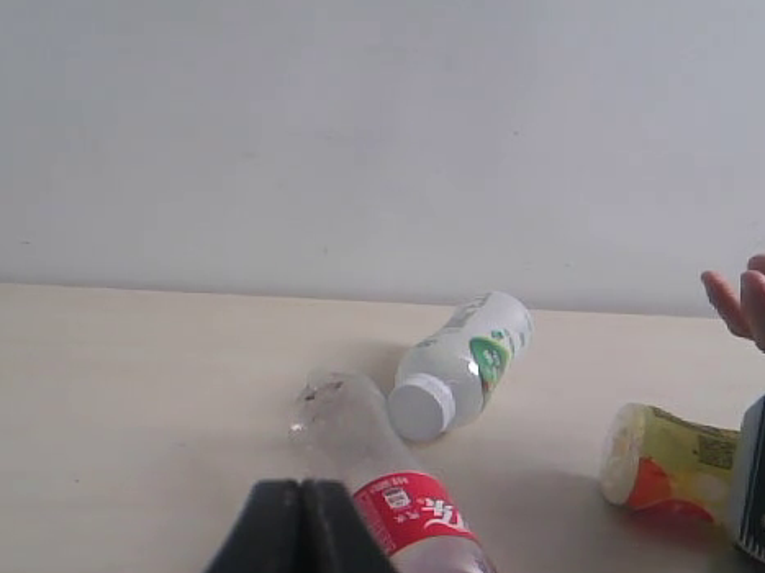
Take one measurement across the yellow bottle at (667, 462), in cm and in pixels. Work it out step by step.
Real span ≈ 5.8 cm
Endpoints: (658, 512), (677, 416)
Span in pixels = √((677 - 658)² + (512 - 416)²) = 98 px
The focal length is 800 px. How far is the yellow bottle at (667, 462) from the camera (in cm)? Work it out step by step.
Distance from the camera = focal length × real span / span in pixels = 800 × 5.8 / 98 = 47.3 cm
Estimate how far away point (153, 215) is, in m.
0.682
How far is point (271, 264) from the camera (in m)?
0.726
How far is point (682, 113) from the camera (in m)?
0.727
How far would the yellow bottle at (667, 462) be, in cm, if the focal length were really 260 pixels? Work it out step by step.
Distance from the camera = focal length × real span / span in pixels = 260 × 5.8 / 98 = 15.4 cm
